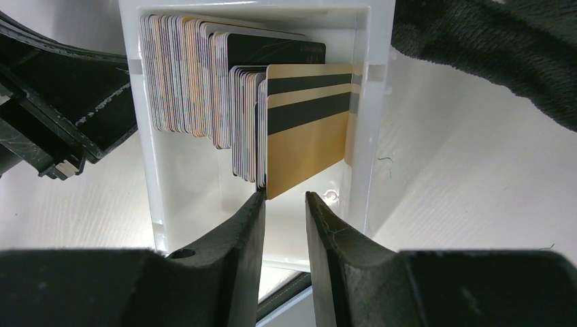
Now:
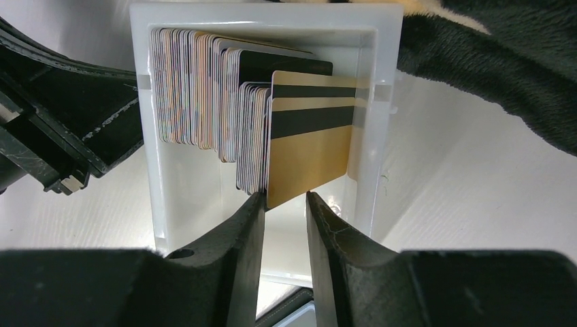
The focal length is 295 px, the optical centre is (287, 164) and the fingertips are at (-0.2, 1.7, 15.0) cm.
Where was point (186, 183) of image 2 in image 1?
[182, 170]
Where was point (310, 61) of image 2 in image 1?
[301, 43]
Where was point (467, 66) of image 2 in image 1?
[475, 44]
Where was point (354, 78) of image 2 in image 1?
[350, 64]
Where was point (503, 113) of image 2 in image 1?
[511, 95]
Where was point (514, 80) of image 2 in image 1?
[525, 57]
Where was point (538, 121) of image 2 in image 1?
[549, 101]
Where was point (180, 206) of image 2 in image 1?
[177, 194]
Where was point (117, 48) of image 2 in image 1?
[109, 30]
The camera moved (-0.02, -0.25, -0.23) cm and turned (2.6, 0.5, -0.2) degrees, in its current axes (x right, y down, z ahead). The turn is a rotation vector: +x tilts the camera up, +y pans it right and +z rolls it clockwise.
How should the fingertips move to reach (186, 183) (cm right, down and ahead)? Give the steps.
Match in image 1: (182, 170)
Lens distortion: small
Without the rotation = (182, 170) rotated by (-2.6, -0.5, 0.2) degrees = (179, 183)
Disparity in x = 179 - 186 = -7 px, too small to triangulate
Depth ~ 18.2 cm
Right of the camera = (x - centre x) * depth / focal length = (186 - 287) * 18.2 / 295 = -6.2 cm
Down from the camera = (y - centre y) * depth / focal length = (183 - 164) * 18.2 / 295 = 1.2 cm
Offset = (right, down, depth) - fingertips = (-6.2, 1.2, 18.2) - (-0.2, 1.7, 15.0) = (-6.0, -0.5, 3.2) cm
Between the fingers? no
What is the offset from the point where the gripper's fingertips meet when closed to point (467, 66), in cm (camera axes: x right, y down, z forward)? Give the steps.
Match in image 1: (475, 44)
Lens distortion: small
Without the rotation = (475, 44) rotated by (-2.6, -0.5, 0.2) degrees = (469, 61)
Disparity in y = 61 - 66 = -5 px, too small to triangulate
Depth ~ 13.3 cm
Right of the camera = (x - centre x) * depth / focal length = (467 - 287) * 13.3 / 295 = 8.1 cm
Down from the camera = (y - centre y) * depth / focal length = (66 - 164) * 13.3 / 295 = -4.4 cm
Offset = (right, down, depth) - fingertips = (8.1, -4.4, 13.3) - (-0.2, 1.7, 15.0) = (8.3, -6.1, -1.7) cm
Between the fingers? no
